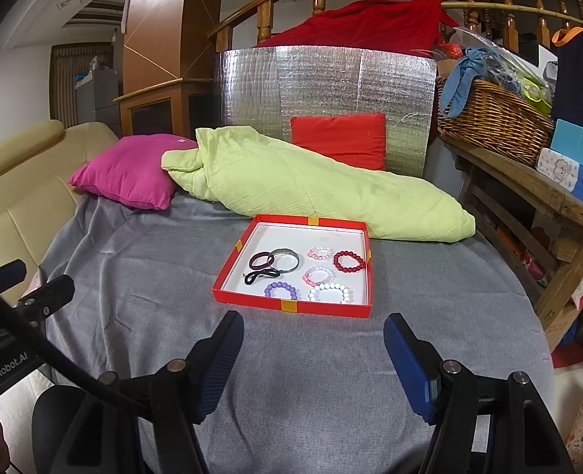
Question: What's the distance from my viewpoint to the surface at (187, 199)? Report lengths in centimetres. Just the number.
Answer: 73.7

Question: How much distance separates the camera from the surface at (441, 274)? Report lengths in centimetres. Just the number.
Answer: 47.5

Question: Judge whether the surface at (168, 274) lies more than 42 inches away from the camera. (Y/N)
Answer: N

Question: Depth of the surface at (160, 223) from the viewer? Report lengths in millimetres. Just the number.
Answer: 702

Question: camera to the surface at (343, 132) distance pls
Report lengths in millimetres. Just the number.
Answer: 1009

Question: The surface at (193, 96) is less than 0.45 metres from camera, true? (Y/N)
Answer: N

